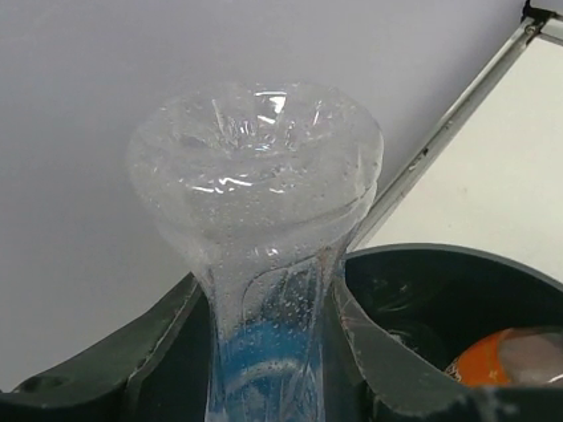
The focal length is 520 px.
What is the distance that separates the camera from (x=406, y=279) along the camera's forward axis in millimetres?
238

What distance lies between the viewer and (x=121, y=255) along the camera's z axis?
338 mm

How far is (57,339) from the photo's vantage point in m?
0.335

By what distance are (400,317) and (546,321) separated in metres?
0.075

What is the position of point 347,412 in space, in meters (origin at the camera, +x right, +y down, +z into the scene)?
(0.011, 0.032, 0.083)

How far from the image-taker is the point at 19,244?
0.281 metres

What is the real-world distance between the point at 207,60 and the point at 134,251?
13.2cm

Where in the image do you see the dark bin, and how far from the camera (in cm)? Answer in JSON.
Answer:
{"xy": [460, 268], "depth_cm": 22.0}

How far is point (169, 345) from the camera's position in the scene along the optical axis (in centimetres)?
9.2

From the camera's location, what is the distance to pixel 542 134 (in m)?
0.494

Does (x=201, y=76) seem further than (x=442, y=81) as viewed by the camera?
No

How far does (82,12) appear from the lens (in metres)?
0.242

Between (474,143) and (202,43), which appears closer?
(202,43)

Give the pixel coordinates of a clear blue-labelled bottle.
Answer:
(260, 303)

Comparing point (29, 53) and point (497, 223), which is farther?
point (497, 223)

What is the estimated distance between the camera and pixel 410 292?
9.81 inches

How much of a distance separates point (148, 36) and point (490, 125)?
369mm

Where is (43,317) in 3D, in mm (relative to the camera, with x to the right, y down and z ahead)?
(-147, 66, 318)

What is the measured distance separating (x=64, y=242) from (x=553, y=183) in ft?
1.340
